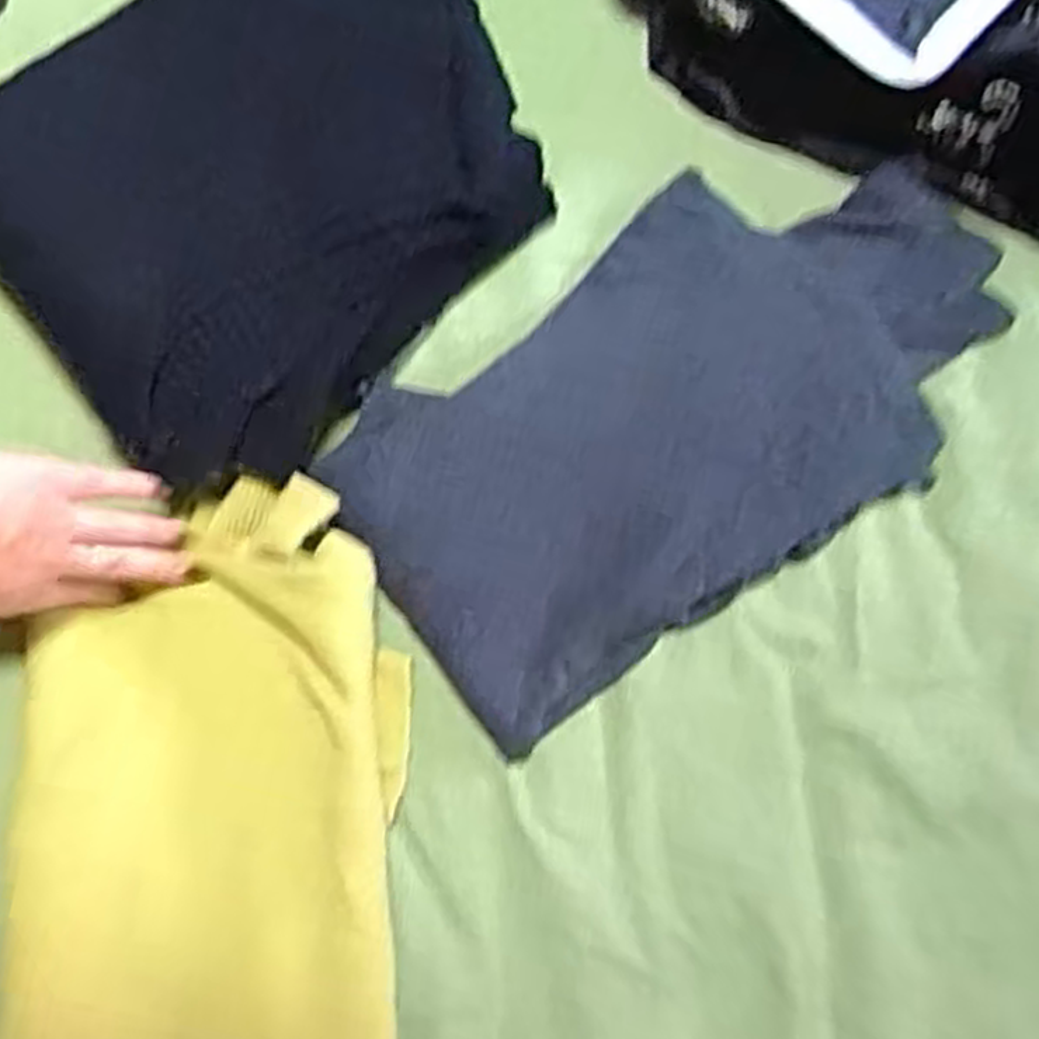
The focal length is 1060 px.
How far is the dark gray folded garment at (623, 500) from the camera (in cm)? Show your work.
Opposite edges: (400, 610), (956, 214)
Actual size ≈ 35.2 cm
Size in the image = √((956 - 400)² + (610 - 214)²) = 683 px
Depth = focal length · actual size / size in the image = 1060 · 35.2 / 683 = 54.6 cm
